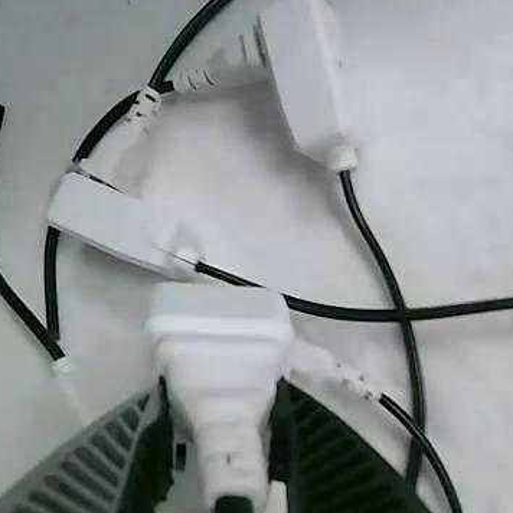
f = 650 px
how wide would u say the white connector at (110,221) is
2.2 cm
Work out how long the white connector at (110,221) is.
6.1 cm
